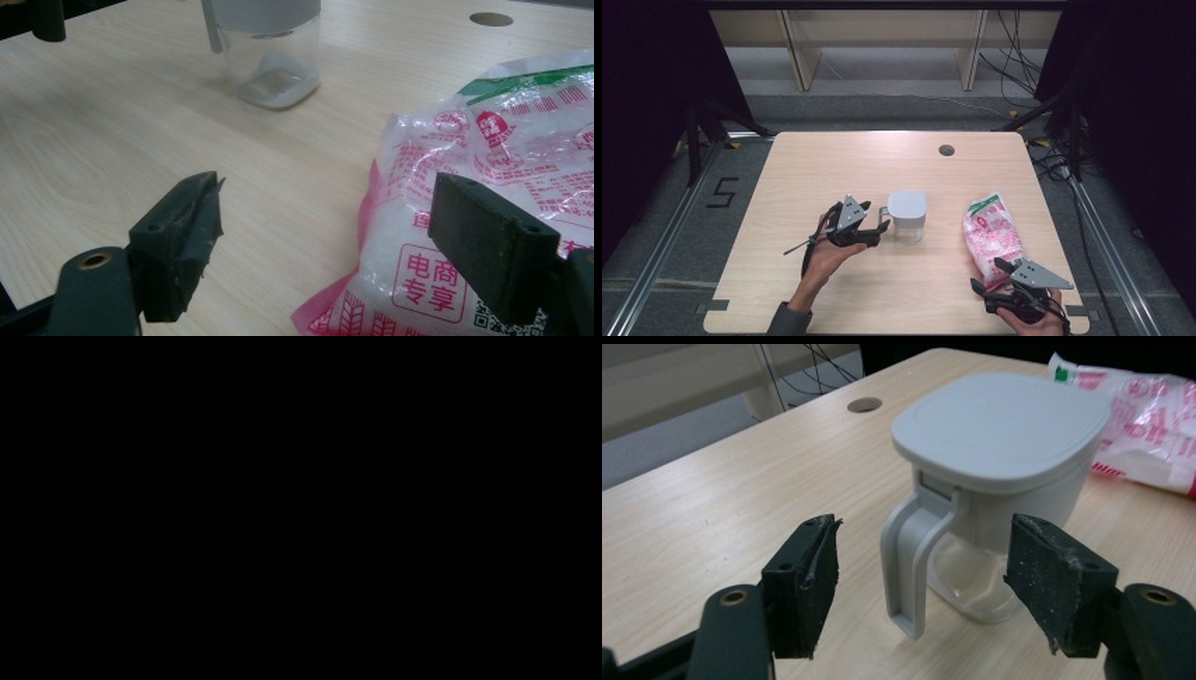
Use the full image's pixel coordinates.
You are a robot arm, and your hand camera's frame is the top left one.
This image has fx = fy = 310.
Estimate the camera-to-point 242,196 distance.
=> It's roughly 204 millimeters from the lens.
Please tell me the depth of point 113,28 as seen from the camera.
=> Point 113,28 sits about 444 millimeters away.
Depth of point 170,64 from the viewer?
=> I'd say 353 millimeters.
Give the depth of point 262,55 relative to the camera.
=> Somewhere near 237 millimeters.
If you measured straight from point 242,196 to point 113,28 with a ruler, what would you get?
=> roughly 403 millimeters
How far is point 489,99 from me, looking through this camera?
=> Maybe 208 millimeters.
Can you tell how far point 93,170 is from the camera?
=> 232 millimeters, roughly.
